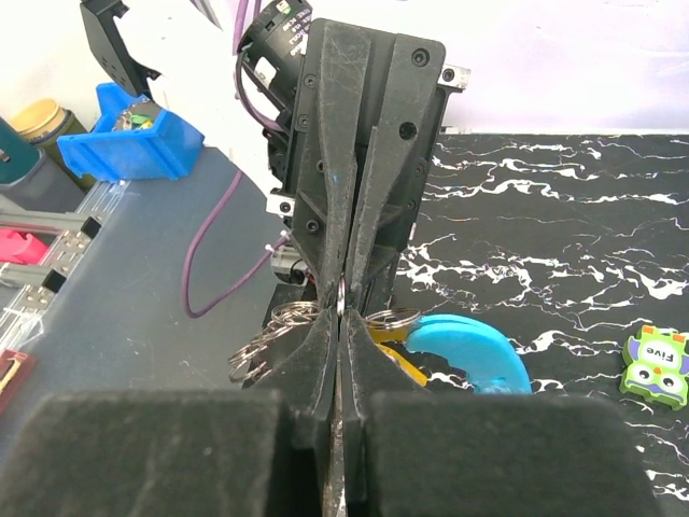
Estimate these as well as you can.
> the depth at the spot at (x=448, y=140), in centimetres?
Roughly 64.0 centimetres.
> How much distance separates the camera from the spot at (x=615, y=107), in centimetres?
Roughly 58.2 centimetres.
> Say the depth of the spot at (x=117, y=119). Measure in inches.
Roughly 31.8 inches.
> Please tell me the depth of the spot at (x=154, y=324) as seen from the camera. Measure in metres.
Roughly 0.587 metres.
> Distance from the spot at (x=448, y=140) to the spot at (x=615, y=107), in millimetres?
Roughly 230 millimetres.
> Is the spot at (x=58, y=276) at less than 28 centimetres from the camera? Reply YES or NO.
NO.
